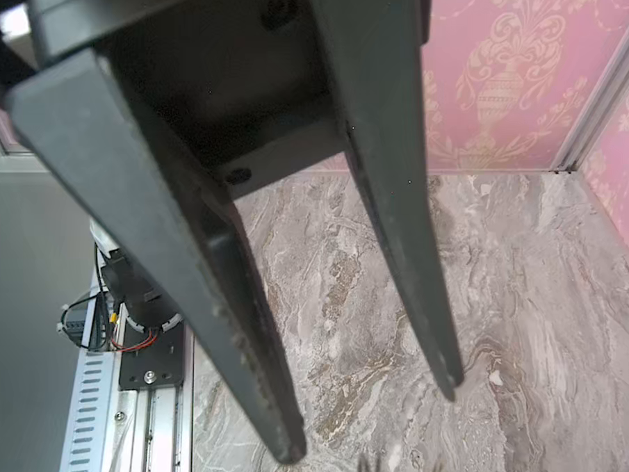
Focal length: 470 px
**How much farther from the camera is the spot at pixel 502,289 than the spot at pixel 181,17?**
Approximately 0.598 metres.

**For this image, is the camera closer to the spot at pixel 613,459 or not, when compared with the spot at pixel 549,318? Yes or no?**
yes

**Out of the spot at pixel 577,229 and the spot at pixel 30,59, which is closer in?**
The spot at pixel 30,59, I think.

**the depth at the spot at pixel 272,149?**
0.134 metres, roughly.

